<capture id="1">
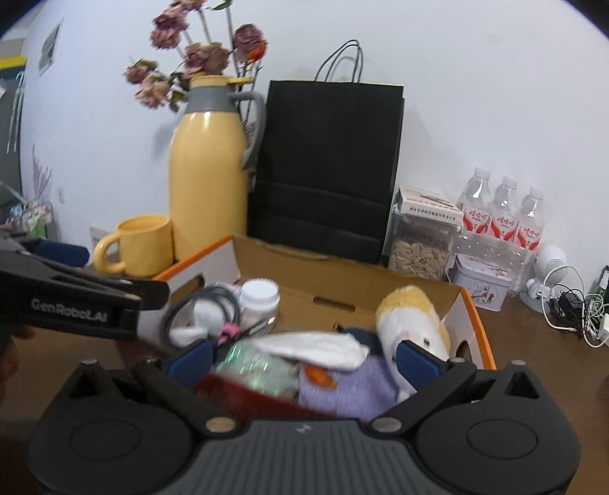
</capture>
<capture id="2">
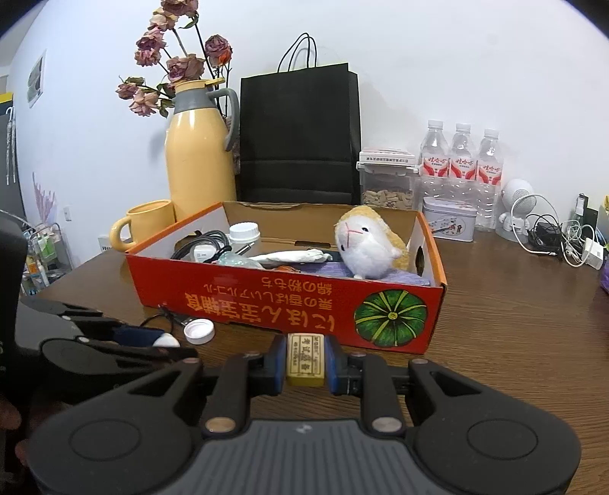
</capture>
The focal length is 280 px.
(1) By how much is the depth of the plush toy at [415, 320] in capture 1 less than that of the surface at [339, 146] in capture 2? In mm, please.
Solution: 277
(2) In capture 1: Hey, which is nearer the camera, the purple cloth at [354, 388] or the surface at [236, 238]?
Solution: purple cloth at [354, 388]
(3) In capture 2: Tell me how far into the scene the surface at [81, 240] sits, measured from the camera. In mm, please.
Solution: 1189
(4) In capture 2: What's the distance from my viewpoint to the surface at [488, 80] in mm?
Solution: 395
